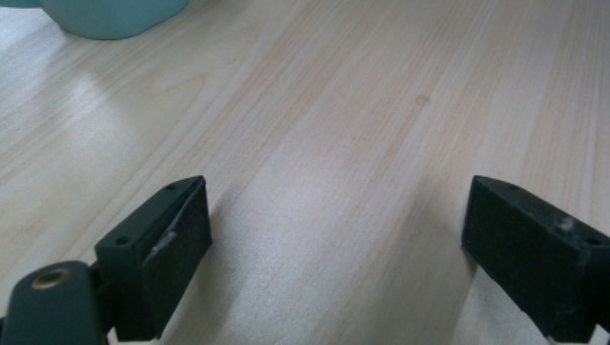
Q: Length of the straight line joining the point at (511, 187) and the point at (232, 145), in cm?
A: 9.0
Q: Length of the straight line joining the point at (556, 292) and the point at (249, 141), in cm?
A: 9.8
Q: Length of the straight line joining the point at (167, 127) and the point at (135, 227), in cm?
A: 6.9
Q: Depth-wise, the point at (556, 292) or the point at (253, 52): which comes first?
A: point at (556, 292)
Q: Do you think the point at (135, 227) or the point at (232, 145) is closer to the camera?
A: point at (135, 227)
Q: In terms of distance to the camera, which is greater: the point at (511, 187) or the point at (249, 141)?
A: point at (249, 141)
